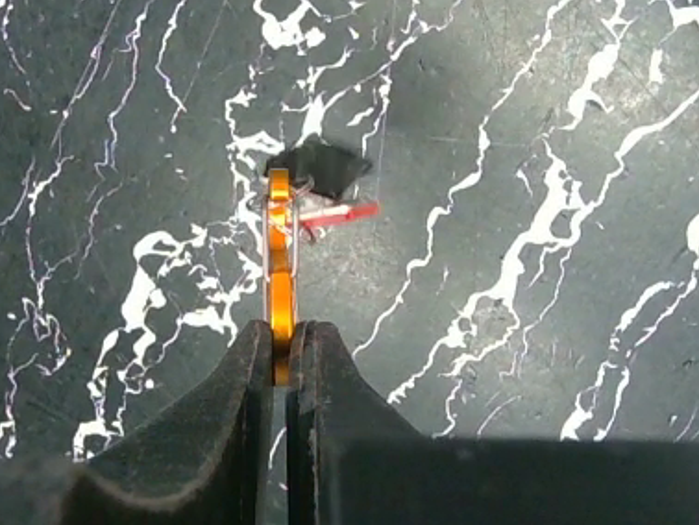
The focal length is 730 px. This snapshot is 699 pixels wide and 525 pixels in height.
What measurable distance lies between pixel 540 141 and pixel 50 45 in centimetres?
20.3

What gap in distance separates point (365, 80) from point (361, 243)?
67mm

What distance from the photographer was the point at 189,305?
1.061ft

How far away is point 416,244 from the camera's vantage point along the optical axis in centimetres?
30.4

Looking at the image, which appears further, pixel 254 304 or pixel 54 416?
pixel 54 416

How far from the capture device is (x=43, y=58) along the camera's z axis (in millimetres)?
297

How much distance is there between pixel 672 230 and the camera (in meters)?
0.290

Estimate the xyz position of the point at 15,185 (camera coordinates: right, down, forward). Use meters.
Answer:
(-0.148, -0.034, 0.315)

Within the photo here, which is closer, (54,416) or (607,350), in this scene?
(607,350)

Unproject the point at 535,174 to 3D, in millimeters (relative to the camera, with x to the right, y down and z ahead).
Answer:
(73, -35, 290)

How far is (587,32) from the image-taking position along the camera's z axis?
272mm

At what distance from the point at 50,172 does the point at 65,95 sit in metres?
0.035

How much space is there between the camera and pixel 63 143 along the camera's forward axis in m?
0.307

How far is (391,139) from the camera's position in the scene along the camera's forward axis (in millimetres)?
292

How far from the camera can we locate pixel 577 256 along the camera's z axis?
11.71 inches

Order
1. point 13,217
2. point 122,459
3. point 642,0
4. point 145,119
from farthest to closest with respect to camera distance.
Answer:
point 13,217
point 145,119
point 642,0
point 122,459

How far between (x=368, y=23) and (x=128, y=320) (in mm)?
168

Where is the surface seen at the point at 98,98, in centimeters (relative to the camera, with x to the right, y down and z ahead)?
(-10.5, -6.8, 29.9)

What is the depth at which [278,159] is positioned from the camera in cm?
29.9

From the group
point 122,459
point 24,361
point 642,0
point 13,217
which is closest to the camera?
point 122,459

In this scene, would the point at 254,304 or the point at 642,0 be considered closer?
the point at 642,0

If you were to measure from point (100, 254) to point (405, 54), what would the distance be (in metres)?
0.158

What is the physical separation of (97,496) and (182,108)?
0.904 ft
